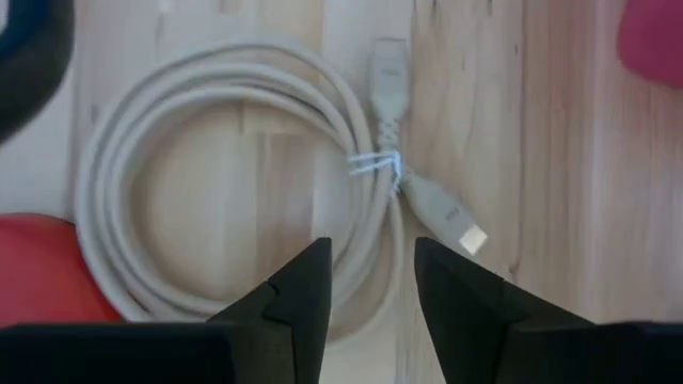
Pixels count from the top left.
- What's the z-distance of the beige coil at <240, 187> from the camera?
A: 178mm B: 105mm
- A
- Kindly provide the distance between the beige coil at <240, 187> and the spot at pixel <74, 82>.
A: 196mm B: 111mm
- B
- Compute the depth of the spot at pixel <153, 134> in camera coordinates.
A: 178mm B: 84mm
- A
- Where along the depth axis is the spot at pixel <619, 213>, counting from the camera?
A: 165mm B: 251mm
- A
- How much distance lies between the spot at pixel <194, 166> and the spot at pixel <218, 297>, point to point?
A: 189mm B: 69mm C: 135mm D: 96mm
- B
